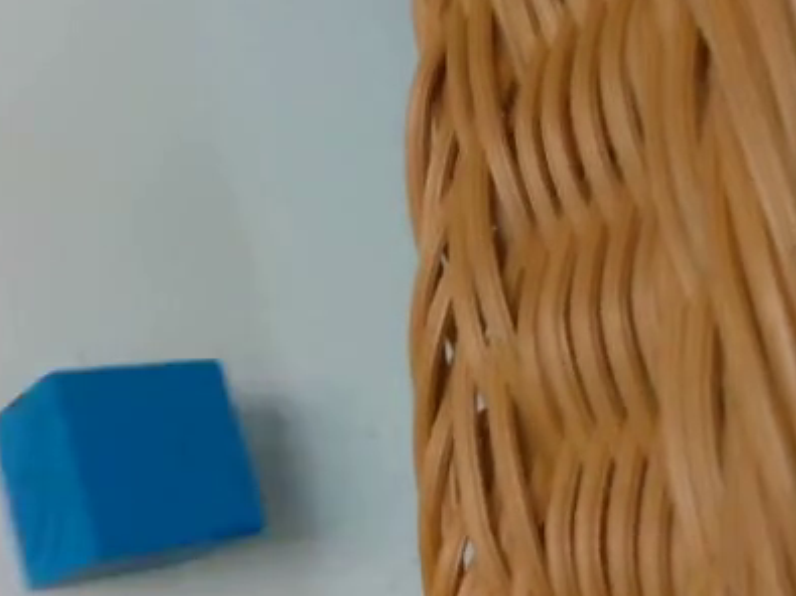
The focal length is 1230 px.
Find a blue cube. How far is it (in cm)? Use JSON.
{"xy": [127, 472], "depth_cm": 32.0}
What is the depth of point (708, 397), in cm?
10.9
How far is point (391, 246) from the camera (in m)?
0.47
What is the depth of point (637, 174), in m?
0.12
